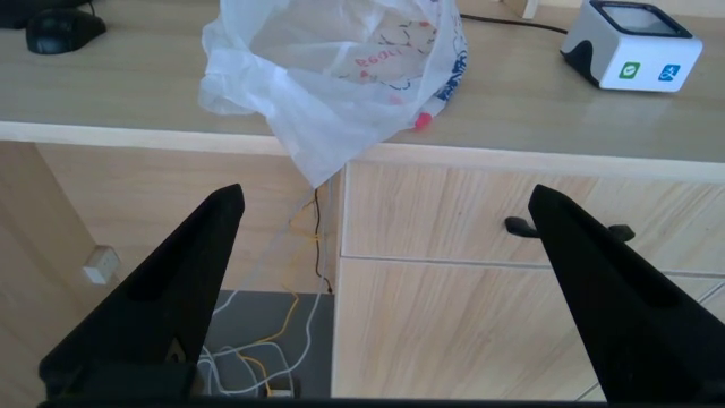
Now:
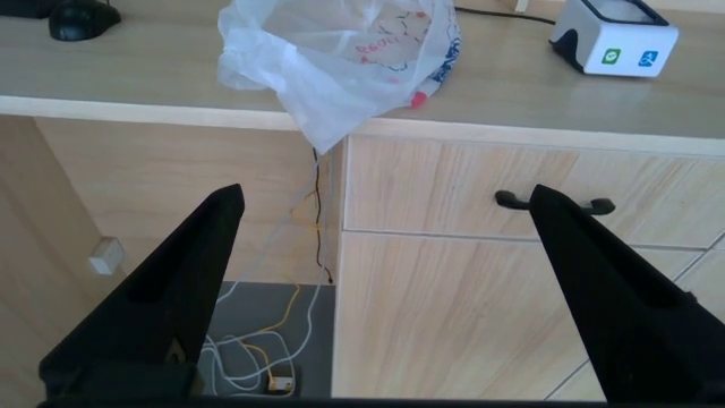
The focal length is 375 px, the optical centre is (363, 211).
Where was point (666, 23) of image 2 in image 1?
[689, 35]
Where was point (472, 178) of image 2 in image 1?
[481, 204]
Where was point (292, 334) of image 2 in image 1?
[291, 346]
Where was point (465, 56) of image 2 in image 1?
[471, 69]
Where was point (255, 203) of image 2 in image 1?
[253, 211]
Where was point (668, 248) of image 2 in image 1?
[691, 275]
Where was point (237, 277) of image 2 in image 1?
[235, 285]
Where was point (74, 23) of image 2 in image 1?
[53, 34]
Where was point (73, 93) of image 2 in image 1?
[45, 114]
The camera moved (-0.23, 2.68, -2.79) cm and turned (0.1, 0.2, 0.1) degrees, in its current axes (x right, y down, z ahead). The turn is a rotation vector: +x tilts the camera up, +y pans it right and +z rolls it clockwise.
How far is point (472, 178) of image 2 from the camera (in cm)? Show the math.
In image 1: (481, 204)
Lens distortion: small
Without the rotation = (481, 204) rotated by (-0.1, -0.2, -0.1) degrees = (480, 204)
Parallax in y = 204 - 178 = 26 px
Pixels from centre = 204 - 211 = -7 px
Depth = (focal length * move down - pixels from centre * move ahead) / parallax = (375 * 2.68 - (-7) * (-2.79)) / 26 = (1005 - 19.53) / 26 = 985.47 / 26 = 37.9 cm
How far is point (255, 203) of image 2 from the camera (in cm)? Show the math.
In image 1: (253, 211)
Lens distortion: small
Without the rotation = (253, 211) rotated by (-0.1, -0.2, -0.1) degrees = (252, 212)
Parallax in y = 212 - 203 = 9 px, too small to triangulate
Estimated depth: about 100.9 cm
